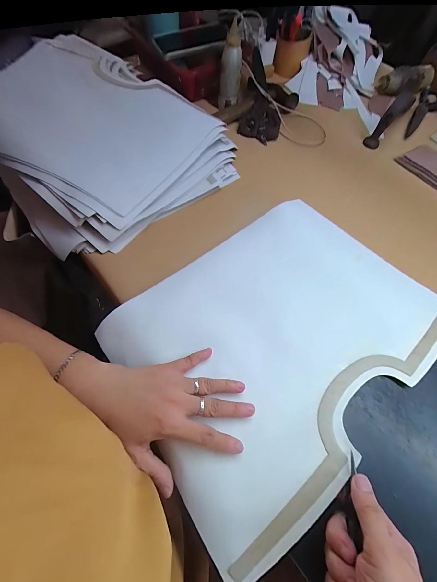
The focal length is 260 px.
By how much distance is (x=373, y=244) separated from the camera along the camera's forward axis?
57.5cm

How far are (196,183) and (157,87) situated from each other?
0.214 metres

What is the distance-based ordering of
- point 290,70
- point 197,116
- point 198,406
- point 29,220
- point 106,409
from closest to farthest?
1. point 106,409
2. point 198,406
3. point 29,220
4. point 197,116
5. point 290,70

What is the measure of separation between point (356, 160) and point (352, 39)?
306mm

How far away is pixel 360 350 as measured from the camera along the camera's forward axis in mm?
327

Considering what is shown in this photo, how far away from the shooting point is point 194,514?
25.7cm

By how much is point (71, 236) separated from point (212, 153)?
0.279 m

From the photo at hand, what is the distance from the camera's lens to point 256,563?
23.5cm

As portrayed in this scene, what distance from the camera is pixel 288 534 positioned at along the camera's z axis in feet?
0.787

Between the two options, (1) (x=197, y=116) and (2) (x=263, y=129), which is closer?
(1) (x=197, y=116)

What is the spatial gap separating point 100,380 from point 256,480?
0.618ft

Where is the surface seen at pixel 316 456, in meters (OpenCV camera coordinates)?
(0.101, 0.171, 0.264)

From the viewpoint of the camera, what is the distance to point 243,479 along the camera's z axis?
26.2 centimetres

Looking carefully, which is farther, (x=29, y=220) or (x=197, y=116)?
(x=197, y=116)

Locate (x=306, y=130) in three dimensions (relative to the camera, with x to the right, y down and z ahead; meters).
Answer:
(0.183, -0.334, 0.532)

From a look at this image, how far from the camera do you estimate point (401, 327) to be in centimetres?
34.0

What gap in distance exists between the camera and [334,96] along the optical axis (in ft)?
2.010

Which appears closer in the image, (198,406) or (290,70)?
(198,406)

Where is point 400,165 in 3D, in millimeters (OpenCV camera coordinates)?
(363, -251, 512)

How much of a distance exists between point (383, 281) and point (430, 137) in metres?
0.425

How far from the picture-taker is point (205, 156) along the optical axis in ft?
1.486

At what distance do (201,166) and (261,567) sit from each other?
52.8cm

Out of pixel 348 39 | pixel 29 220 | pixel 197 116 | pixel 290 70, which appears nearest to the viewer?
pixel 29 220
